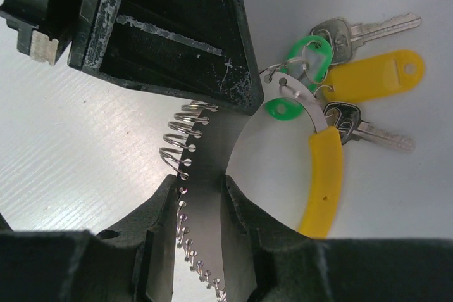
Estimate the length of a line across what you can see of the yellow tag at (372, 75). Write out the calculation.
True span ≈ 2.1 cm
Edges: (369, 58), (378, 97)
Apparent span = √((378 − 369)² + (97 − 58)²) = 40 px
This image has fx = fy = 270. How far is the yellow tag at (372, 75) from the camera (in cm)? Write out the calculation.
Distance = focal length × true span / apparent span = 270 × 2.1 / 40 = 14.2 cm
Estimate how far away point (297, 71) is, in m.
0.149
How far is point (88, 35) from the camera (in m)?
0.085
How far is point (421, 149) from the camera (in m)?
0.145
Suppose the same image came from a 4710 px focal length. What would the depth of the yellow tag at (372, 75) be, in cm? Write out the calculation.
Distance = focal length × true span / apparent span = 4710 × 2.1 / 40 = 247.3 cm
